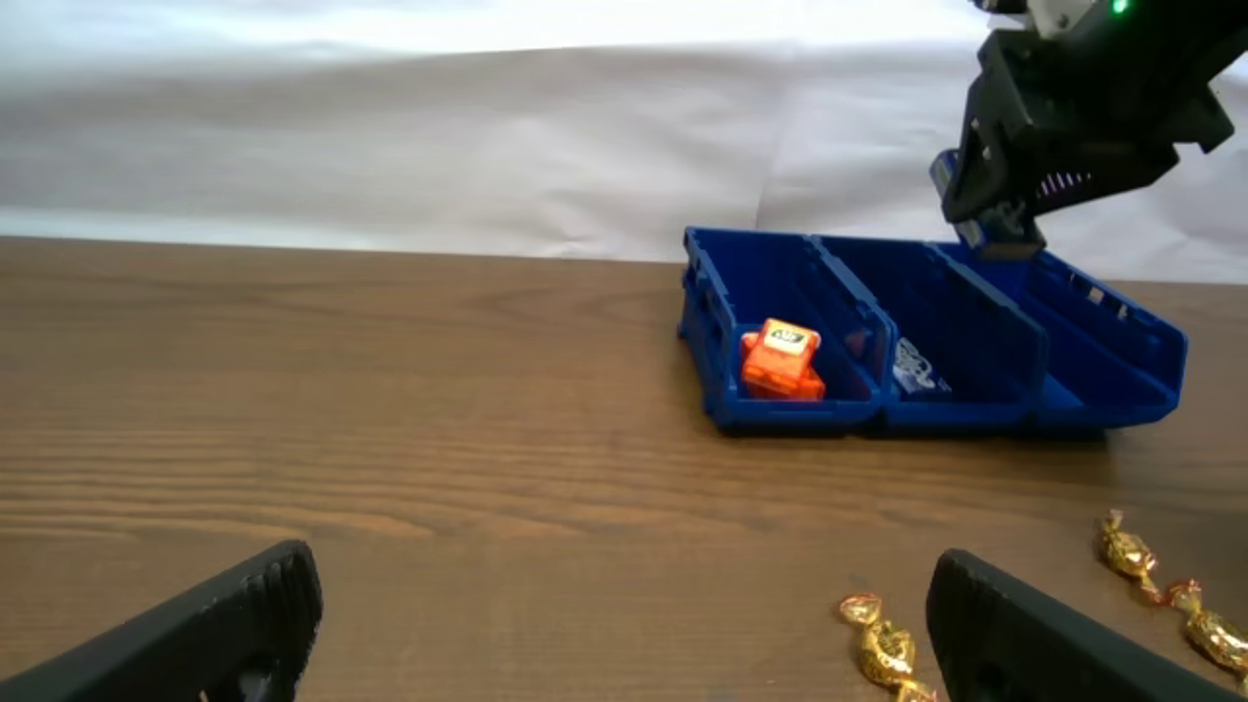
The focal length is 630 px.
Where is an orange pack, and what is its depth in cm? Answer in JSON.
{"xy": [786, 344], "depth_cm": 41.0}
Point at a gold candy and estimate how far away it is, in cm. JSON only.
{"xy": [886, 644], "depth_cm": 27.2}
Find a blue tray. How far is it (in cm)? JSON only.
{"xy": [999, 332], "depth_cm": 41.4}
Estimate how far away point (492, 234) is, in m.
0.609
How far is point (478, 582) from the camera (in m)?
0.294
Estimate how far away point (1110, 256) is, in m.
0.672
